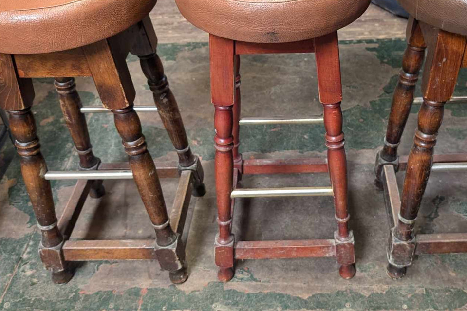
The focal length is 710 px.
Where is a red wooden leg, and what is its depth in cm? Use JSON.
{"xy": [335, 146], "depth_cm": 157.1}
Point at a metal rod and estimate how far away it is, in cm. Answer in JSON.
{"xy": [282, 192], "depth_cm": 165.6}
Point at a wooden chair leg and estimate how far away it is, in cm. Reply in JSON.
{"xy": [425, 141], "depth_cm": 154.1}
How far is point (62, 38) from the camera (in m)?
1.340
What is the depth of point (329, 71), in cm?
146.8
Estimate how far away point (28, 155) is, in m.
1.583
